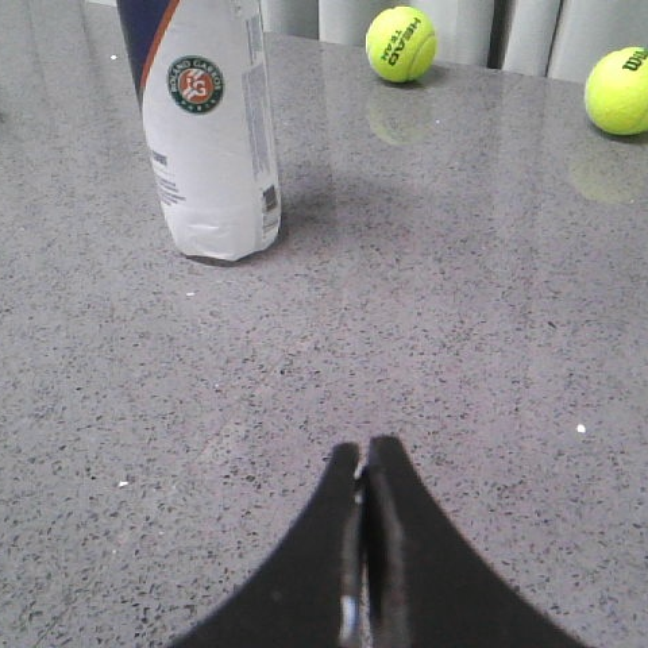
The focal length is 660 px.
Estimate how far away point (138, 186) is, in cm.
49.0
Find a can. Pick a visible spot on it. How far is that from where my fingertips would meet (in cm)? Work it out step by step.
Where the fingertips would meet: at (382, 490), depth: about 11.7 cm
Can: at (208, 128), depth: about 35.7 cm
Forward = object depth - fingertip depth = 35.7 - 11.7 = 24.0 cm
Right of the fingertips: about -8.7 cm
Down from the fingertips: about -12.8 cm
Total distance = sqrt(forward^2 + right^2 + down^2) = sqrt(24.0^2 + (-8.7)^2 + (-12.8)^2) = 28.6 cm
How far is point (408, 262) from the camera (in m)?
0.416
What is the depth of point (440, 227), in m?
0.447
